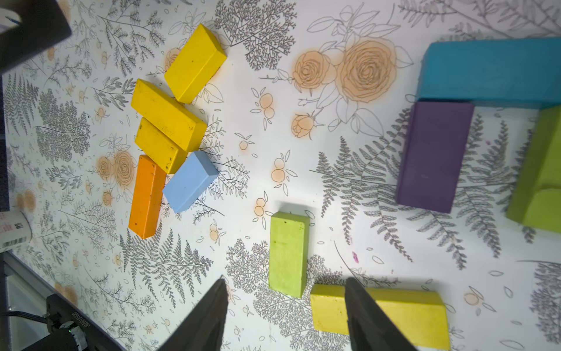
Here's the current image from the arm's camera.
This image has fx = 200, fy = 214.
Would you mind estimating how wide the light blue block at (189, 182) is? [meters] 0.032
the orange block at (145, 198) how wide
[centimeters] 3.3
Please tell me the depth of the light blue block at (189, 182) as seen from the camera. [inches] 7.6
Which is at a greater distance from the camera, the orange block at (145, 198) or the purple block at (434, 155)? orange block
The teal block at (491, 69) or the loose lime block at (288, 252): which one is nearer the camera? teal block
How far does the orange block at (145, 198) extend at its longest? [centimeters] 8.7
